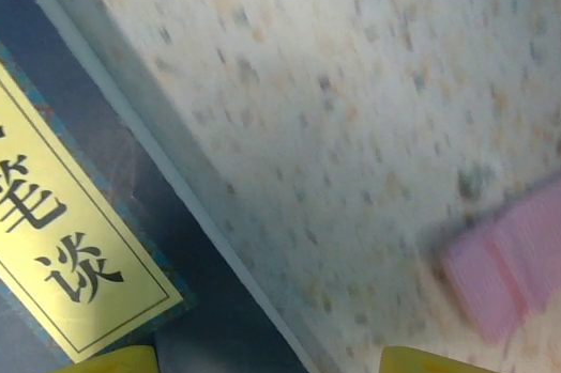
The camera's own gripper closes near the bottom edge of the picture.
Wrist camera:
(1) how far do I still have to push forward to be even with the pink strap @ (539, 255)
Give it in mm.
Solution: 14 mm.
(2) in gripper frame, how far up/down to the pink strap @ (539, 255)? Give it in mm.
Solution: Up by 20 mm.
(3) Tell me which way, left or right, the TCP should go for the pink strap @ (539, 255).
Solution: Right.
